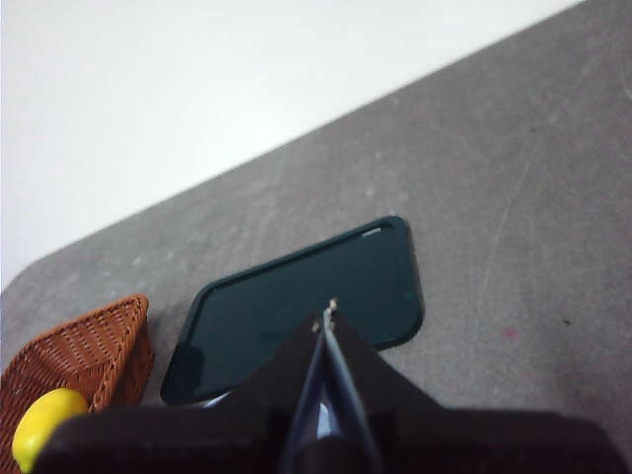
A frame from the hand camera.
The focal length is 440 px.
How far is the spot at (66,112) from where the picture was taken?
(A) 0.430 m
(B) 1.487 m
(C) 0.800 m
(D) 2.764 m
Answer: C
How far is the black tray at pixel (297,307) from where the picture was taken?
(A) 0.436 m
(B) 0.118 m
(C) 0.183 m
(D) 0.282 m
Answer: A
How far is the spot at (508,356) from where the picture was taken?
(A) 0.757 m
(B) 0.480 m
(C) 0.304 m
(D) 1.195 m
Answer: C
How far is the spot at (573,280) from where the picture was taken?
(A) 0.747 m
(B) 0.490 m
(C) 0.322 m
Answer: C
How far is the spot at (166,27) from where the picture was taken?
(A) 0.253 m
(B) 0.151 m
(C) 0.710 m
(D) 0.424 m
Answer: C
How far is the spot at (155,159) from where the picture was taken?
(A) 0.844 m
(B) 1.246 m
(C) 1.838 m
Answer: A
